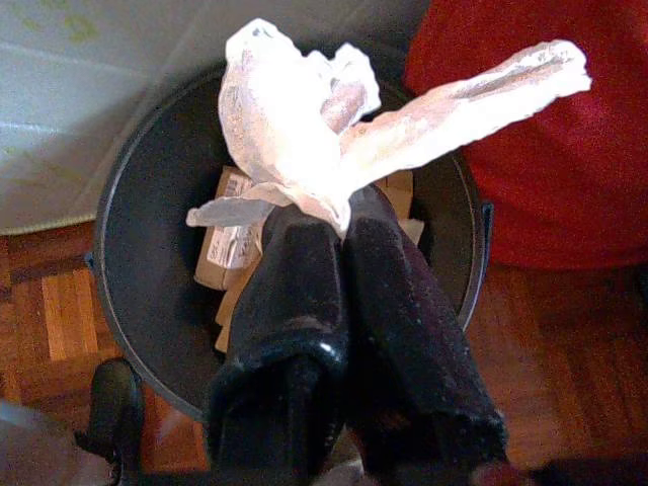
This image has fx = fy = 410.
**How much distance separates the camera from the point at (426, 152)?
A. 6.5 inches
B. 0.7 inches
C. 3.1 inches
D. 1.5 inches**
C.

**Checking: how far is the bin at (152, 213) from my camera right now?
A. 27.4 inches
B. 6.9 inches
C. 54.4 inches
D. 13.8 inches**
D.

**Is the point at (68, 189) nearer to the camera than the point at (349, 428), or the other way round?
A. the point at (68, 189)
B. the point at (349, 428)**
B.

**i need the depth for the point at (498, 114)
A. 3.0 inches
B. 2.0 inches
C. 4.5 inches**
A.

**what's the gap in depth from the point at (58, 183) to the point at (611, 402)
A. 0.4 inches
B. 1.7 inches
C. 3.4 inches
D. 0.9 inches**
C.

